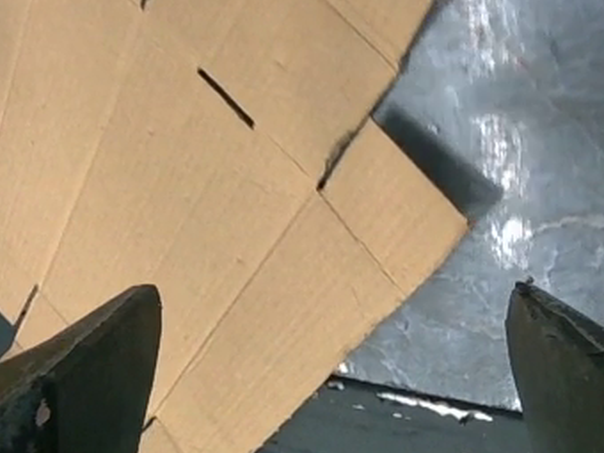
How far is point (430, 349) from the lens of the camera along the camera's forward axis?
23.8 cm

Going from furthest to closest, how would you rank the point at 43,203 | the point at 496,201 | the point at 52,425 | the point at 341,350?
the point at 43,203, the point at 341,350, the point at 496,201, the point at 52,425

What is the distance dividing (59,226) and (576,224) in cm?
23.8

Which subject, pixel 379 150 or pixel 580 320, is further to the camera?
pixel 379 150

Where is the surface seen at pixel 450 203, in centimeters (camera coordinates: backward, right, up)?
(-20.1, 4.3, 0.7)

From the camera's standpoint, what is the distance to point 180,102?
0.259 m

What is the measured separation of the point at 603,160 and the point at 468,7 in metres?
0.055

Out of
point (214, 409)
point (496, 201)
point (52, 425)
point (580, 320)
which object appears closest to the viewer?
point (52, 425)

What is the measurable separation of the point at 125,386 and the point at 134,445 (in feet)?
0.048

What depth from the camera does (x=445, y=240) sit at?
0.206 m

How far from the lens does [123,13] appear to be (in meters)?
0.258

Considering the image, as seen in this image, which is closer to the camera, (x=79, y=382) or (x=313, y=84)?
(x=79, y=382)

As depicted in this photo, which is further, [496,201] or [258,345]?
[258,345]

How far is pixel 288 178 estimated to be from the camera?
0.242 meters

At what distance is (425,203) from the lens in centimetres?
20.7

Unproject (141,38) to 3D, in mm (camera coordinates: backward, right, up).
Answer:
(-258, -59, 69)

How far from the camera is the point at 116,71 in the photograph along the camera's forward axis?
0.272 metres

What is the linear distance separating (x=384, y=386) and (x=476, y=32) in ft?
0.439

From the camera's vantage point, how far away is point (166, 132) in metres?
0.270

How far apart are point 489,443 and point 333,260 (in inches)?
3.31

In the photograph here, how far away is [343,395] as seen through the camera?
0.271 meters

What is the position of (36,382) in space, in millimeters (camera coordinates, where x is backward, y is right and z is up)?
(-98, -36, -22)

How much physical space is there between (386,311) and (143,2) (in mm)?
139
